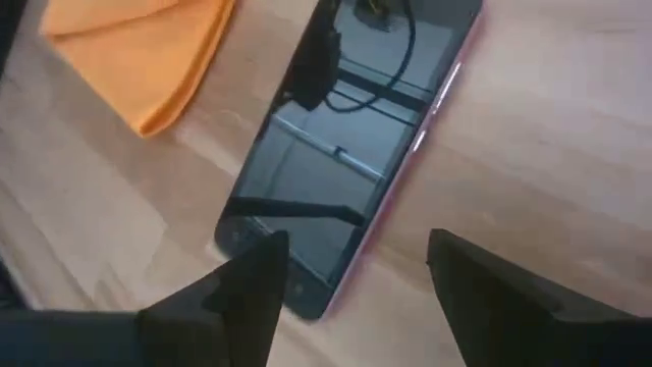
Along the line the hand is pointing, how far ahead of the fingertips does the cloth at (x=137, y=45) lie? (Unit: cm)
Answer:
12
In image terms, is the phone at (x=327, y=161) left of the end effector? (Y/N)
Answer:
Y
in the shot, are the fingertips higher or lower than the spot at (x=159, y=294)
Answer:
higher
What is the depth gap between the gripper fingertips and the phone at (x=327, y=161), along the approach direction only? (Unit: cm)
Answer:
4
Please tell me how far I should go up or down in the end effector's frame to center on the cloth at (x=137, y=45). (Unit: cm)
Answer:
up 7
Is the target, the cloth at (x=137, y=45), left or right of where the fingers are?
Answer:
left
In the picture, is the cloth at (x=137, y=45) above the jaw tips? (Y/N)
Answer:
Y
